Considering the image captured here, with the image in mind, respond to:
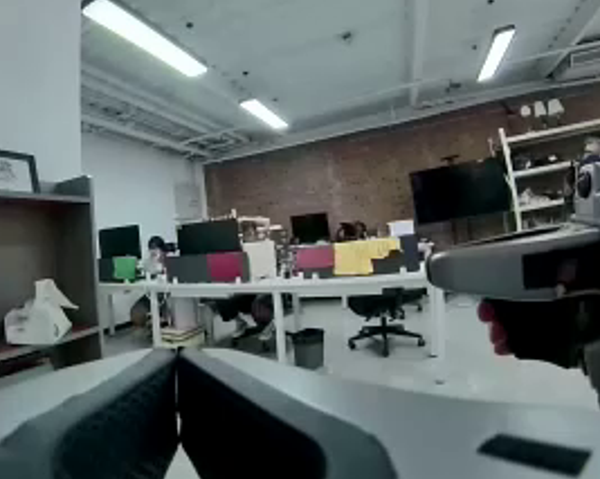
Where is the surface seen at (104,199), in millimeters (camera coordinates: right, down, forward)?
(-2369, -450, 3689)

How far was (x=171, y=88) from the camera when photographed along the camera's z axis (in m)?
3.308

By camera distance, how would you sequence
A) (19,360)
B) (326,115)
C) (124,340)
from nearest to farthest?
(19,360) → (124,340) → (326,115)

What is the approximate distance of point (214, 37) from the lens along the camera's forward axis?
2.569 meters

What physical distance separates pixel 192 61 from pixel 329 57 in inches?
69.00

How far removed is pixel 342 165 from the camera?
202.52 inches

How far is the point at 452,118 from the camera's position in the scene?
16.402 ft

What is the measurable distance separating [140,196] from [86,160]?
3.343ft

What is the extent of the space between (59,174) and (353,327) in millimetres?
3611

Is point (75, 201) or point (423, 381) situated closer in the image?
point (75, 201)

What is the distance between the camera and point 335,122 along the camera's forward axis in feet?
16.628

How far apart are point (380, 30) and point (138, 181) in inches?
139.15

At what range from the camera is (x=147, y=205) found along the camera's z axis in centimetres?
443.9

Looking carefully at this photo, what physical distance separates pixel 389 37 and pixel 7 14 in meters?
3.464

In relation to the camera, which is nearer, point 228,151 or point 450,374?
point 450,374

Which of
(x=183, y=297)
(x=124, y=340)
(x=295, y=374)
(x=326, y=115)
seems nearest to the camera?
(x=295, y=374)

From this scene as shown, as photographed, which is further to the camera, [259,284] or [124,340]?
[124,340]

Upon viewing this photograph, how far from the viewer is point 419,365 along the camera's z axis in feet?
9.122

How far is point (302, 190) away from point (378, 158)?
1.201 metres

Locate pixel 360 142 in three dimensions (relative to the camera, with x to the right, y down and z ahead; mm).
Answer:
(934, -1385, 5104)

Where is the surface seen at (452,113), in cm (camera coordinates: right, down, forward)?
(233.3, -173.2, 499.1)

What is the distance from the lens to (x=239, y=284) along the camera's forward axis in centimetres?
260.6

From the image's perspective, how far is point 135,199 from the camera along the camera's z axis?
424.0 cm
